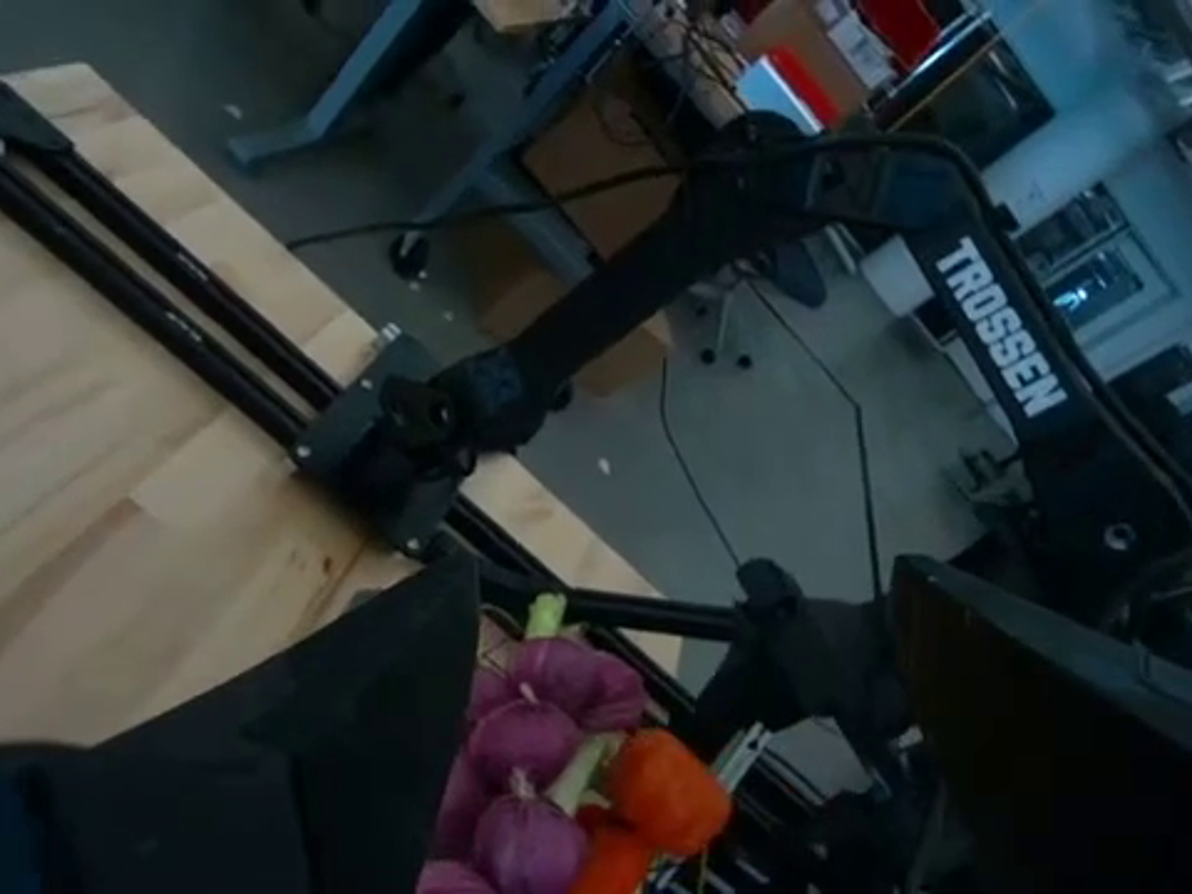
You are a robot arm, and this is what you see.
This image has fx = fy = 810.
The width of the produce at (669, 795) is 7 centimetres.
